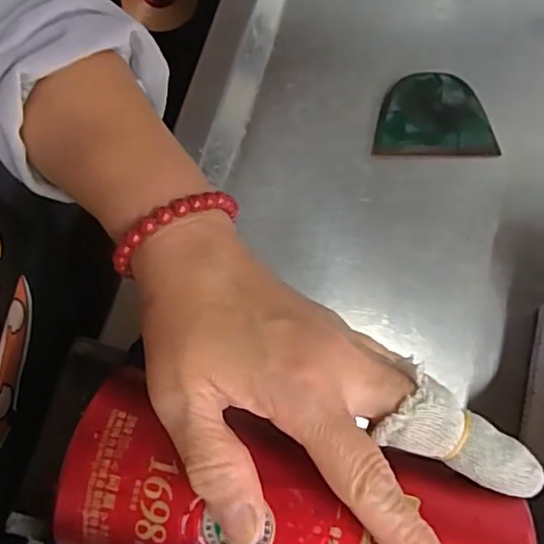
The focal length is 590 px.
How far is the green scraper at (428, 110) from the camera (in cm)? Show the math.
Endpoints: (371, 150), (501, 151)
Physical span ≈ 8.8 cm
Span in pixels = √((501 − 371)² + (151 − 150)²) = 130 px
Depth = focal length × physical span ÷ span in pixels = 590 × 8.8 ÷ 130 = 39.9 cm
